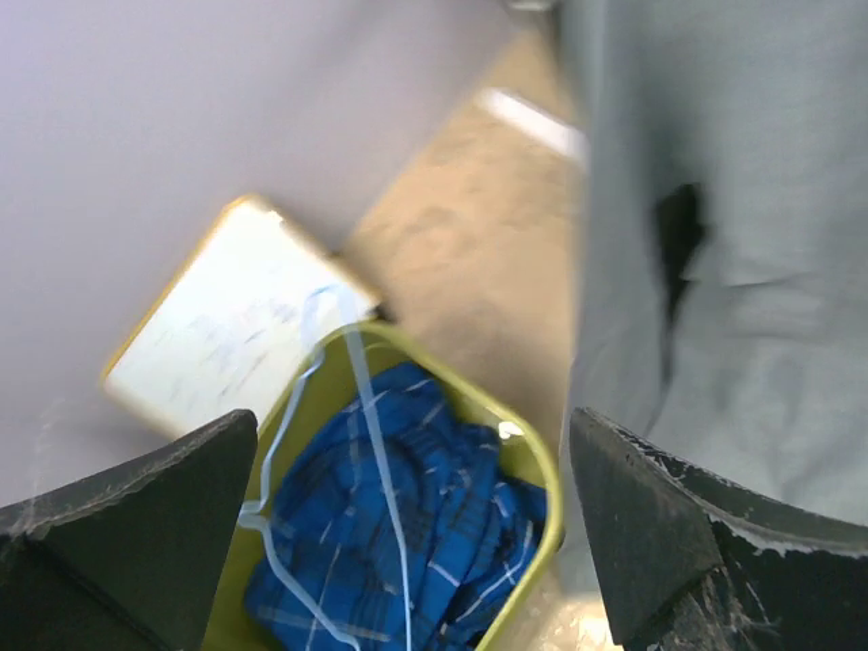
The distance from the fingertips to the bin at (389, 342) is 35.3 cm.
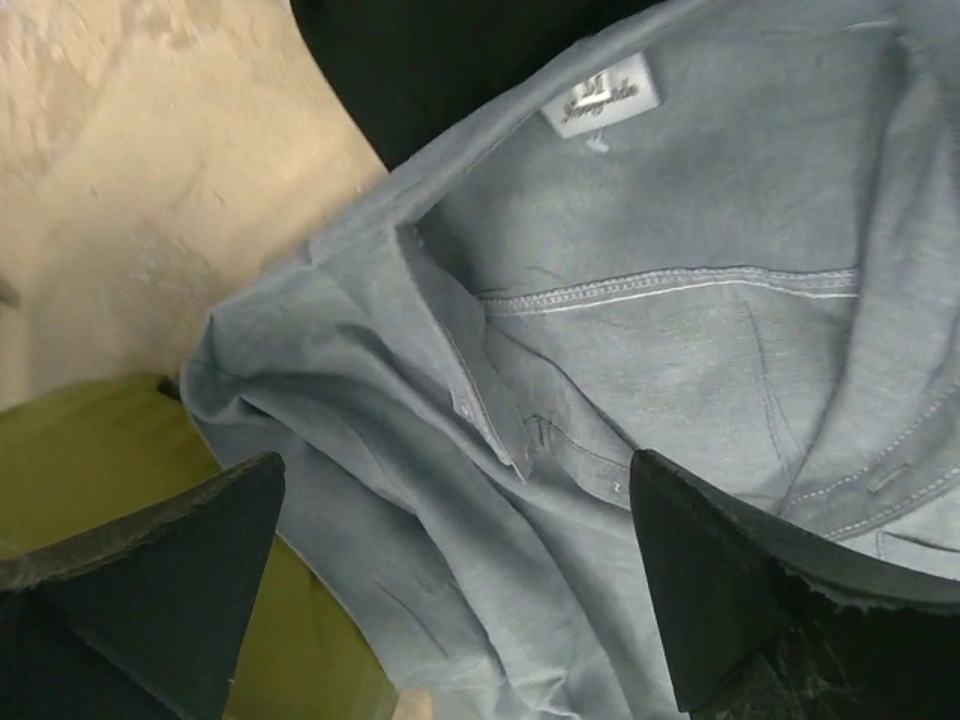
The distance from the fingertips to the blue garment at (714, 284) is 11.9 cm.
